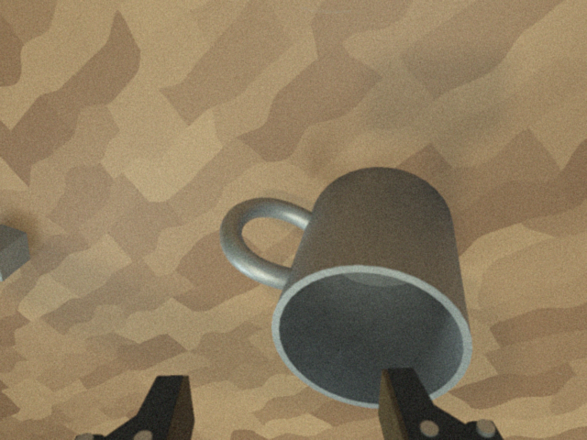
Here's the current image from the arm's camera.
how far left right up down to get on the surface at [48, 403]
I need it in centimeters.
22.7 cm left, 22.3 cm down

How far laterally do the gripper fingers have to travel to be aligned with the mug? I need it in centimeters.
4.3 cm right

How far ahead of the fingertips is the block, measured along the gripper's pointing direction? I need it in centimeters.
15.9 cm

Is the gripper going to be short of the mug even after moving 20 cm in the direction it points?
Nope

